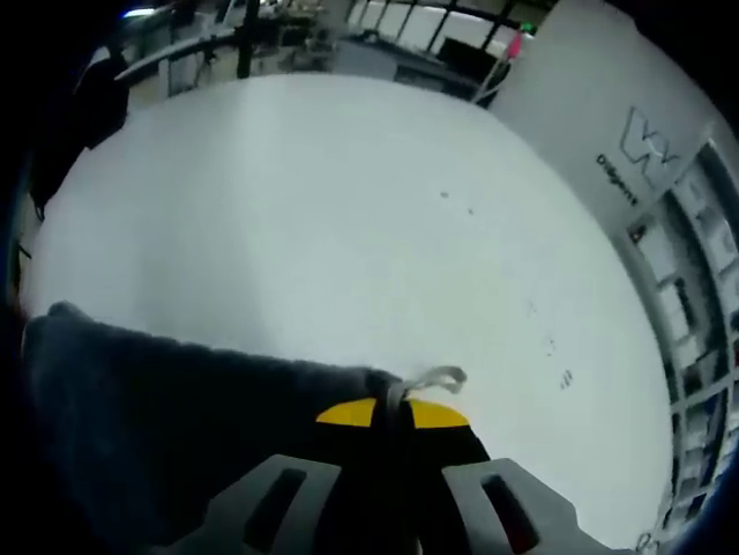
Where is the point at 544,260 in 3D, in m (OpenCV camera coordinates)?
(0.198, -0.034, 0.257)

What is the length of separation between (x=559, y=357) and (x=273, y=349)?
9.64 inches

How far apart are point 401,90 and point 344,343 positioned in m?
0.611

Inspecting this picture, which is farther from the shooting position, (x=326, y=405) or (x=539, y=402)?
(x=539, y=402)

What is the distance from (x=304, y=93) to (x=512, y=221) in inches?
15.62

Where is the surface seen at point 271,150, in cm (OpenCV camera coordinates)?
(-11.7, -14.2, 20.4)

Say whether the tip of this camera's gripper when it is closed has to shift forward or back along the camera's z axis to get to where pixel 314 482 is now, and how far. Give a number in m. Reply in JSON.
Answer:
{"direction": "back", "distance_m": 0.079}

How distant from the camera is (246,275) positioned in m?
0.138

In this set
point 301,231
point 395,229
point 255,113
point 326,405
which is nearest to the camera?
point 326,405

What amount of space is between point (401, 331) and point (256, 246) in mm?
113

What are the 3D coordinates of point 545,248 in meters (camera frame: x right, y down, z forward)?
(0.215, -0.054, 0.275)

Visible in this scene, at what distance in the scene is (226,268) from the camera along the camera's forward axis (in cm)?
13.5

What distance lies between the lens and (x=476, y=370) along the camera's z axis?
15.6 cm

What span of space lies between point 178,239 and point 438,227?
0.219 meters

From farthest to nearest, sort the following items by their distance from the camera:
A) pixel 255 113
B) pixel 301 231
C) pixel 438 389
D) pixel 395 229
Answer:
pixel 255 113
pixel 395 229
pixel 301 231
pixel 438 389

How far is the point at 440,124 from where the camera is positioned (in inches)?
15.02

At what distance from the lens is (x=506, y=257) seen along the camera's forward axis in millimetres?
229

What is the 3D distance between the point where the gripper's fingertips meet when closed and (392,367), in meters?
0.017

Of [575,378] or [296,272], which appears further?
[575,378]

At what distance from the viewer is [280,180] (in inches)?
7.32

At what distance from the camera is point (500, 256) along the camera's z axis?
0.226 m

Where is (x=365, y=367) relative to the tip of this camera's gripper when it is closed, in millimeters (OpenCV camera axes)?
(-23, -10, 7)

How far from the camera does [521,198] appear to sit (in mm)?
325

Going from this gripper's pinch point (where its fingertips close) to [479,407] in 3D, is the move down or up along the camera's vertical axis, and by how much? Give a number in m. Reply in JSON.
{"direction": "down", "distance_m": 0.025}

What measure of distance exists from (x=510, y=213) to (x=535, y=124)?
7.461ft

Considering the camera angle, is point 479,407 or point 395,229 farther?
point 395,229

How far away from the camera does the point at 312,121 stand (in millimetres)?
255
